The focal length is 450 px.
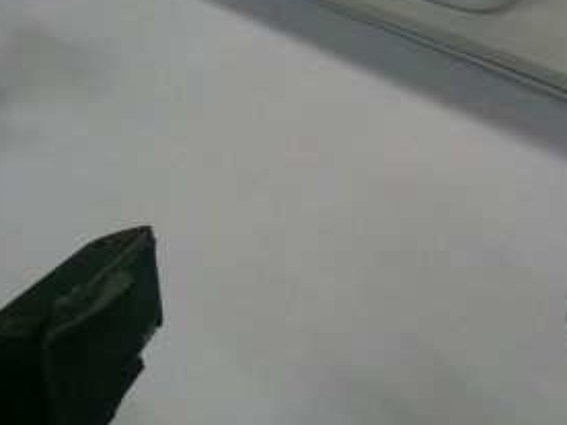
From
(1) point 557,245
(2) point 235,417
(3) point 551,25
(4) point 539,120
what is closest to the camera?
(2) point 235,417

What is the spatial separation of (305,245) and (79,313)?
0.145m

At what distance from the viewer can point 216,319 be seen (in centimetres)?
19.2

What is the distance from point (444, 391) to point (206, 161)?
0.167m

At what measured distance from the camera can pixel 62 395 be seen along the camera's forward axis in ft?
0.209

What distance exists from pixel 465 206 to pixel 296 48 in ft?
0.559

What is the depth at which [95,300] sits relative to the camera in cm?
7.2

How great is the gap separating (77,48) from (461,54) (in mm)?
276

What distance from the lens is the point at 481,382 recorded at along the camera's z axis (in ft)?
0.517

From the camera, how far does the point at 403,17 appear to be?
288 mm

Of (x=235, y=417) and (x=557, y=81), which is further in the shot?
(x=557, y=81)

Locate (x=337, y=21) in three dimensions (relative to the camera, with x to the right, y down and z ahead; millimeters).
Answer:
(40, -139, 324)

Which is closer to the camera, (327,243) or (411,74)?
(327,243)

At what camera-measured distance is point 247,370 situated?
0.577 feet

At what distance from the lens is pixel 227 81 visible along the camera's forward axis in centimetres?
29.8

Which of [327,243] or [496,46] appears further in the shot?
[496,46]

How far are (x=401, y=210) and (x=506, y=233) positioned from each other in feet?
0.160

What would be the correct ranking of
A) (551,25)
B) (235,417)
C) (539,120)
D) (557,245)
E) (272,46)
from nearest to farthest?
(235,417), (557,245), (539,120), (551,25), (272,46)

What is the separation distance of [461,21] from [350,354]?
0.222 m

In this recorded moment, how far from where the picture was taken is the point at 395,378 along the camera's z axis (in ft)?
0.539

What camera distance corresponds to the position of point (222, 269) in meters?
0.207

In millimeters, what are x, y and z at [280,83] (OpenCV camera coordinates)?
(-1, -83, 288)

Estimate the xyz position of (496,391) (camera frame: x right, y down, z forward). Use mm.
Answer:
(78, 65, 155)
